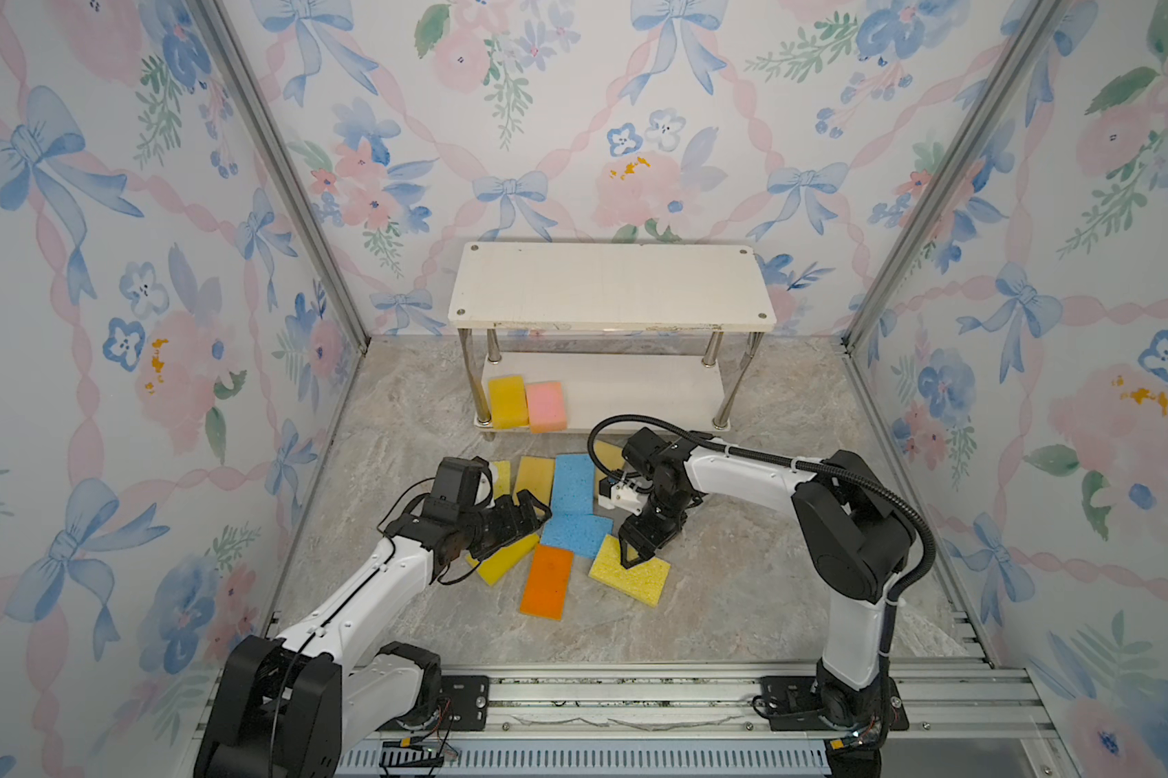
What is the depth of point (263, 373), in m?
0.89
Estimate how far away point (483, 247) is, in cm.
88.4
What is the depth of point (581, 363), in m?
1.10
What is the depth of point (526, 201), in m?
1.00
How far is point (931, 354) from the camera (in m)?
1.01
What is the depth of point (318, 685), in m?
0.41
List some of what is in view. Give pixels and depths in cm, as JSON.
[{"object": "yellow sponge", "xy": [509, 408], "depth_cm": 98.7}, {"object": "white two-tier shelf", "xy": [662, 324], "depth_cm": 77.4}, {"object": "orange sponge", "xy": [545, 589], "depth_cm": 85.6}]
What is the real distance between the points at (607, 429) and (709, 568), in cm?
33.1
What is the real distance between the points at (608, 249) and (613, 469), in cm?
37.6
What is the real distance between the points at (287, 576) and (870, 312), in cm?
132.1
